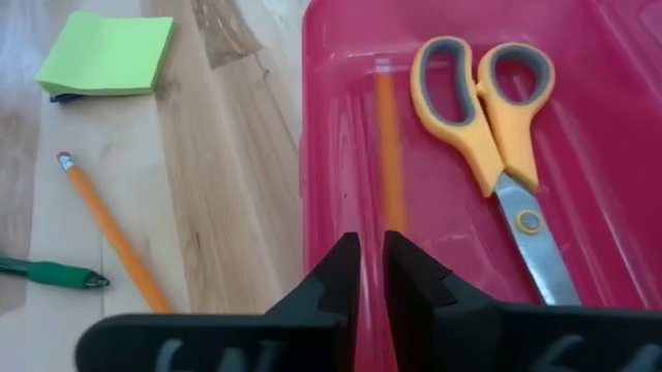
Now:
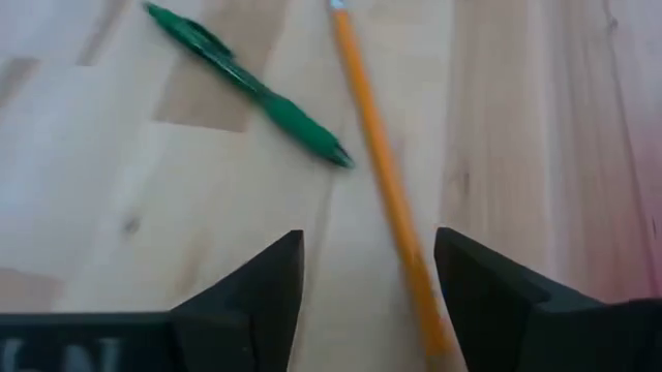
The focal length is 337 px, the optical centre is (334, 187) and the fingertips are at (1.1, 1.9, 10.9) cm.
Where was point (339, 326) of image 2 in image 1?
out of view
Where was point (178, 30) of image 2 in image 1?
out of view
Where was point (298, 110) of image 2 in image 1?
[53, 266]
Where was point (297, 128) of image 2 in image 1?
[57, 279]
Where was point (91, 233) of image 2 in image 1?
out of view
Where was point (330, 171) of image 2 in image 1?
[102, 292]
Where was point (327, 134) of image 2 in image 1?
[82, 271]
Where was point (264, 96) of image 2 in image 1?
[29, 269]
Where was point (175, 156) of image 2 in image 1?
out of view
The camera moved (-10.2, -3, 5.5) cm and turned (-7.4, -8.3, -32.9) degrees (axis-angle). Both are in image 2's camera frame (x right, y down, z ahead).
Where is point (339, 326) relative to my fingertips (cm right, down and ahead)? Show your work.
In image 1: out of view, so can't triangulate
Estimated depth ≈ 11.8 cm
Right of the camera = (x − centre x) × depth ÷ focal length = (339 − 334) × 11.8 ÷ 337 = 0.2 cm
Down from the camera = (y − centre y) × depth ÷ focal length = (326 − 187) × 11.8 ÷ 337 = 4.9 cm
Offset = (right, down, depth) − fingertips = (0.2, 4.9, 11.8) − (1.1, 1.9, 10.9) = (-0.9, 3.0, 0.9) cm
Between the fingers? no
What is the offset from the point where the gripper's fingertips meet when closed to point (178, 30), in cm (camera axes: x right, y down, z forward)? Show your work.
In image 1: out of view, so can't triangulate
Estimated depth ≈ 16.2 cm
Right of the camera ≈ -7.6 cm
Down from the camera ≈ -7.7 cm
Offset = (right, down, depth) − fingertips = (-7.6, -7.7, 16.2) − (1.1, 1.9, 10.9) = (-8.7, -9.6, 5.3) cm
Between the fingers? no
